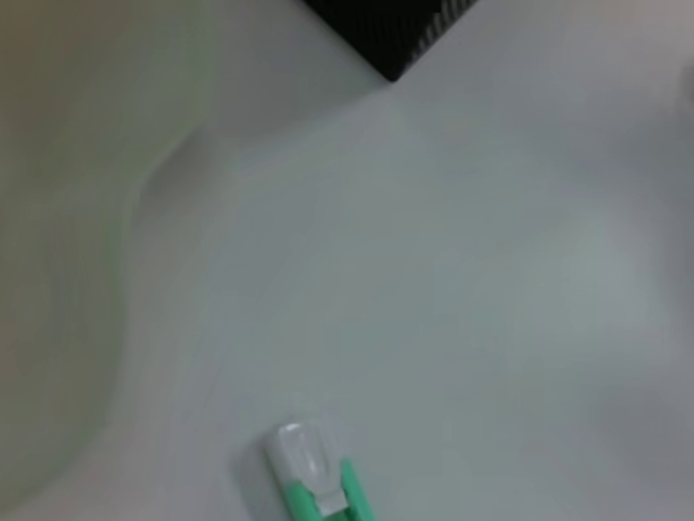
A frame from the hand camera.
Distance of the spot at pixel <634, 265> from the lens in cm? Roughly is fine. 25 cm.
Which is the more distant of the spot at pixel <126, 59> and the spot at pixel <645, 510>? The spot at pixel <645, 510>.
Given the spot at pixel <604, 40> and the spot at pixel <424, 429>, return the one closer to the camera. The spot at pixel <424, 429>.
